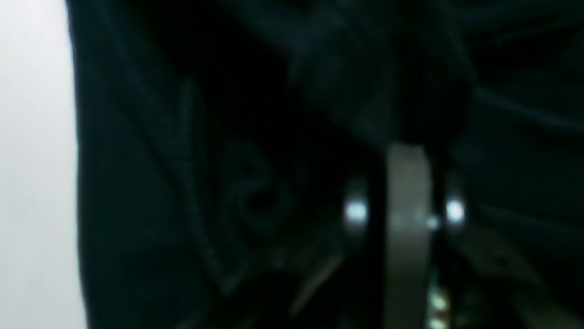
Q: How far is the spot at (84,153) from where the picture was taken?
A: Approximately 6.3 inches.
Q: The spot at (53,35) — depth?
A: The camera is 6.5 inches from the spot at (53,35).
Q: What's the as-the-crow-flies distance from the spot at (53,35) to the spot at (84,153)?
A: I get 1.4 inches.
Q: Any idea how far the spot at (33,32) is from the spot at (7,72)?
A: It's about 0.5 inches.
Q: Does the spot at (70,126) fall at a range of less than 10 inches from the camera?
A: yes
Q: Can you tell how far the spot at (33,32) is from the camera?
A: Depth: 6.5 inches.
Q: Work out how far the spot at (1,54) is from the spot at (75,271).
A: Roughly 2.5 inches in a straight line.
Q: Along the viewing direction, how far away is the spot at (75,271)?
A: Estimated at 6.2 inches.
